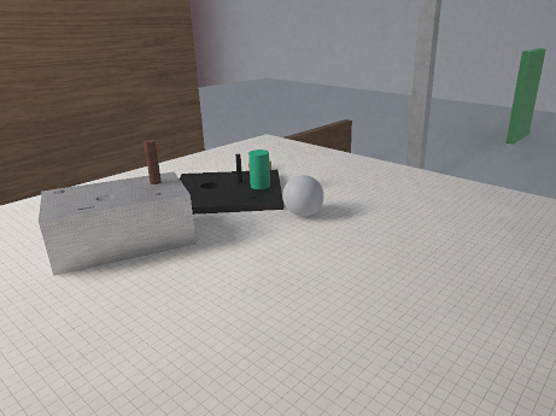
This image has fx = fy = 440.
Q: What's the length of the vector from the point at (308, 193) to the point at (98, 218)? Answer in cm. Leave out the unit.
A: 26.5
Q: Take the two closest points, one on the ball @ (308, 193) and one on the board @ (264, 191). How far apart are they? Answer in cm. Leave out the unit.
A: 1.1
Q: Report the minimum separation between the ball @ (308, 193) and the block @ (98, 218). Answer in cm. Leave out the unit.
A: 13.4
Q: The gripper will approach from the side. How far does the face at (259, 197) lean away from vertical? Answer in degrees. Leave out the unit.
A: 90
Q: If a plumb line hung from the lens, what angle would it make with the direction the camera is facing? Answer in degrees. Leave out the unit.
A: 66
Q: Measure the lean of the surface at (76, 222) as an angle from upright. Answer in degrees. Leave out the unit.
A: 0
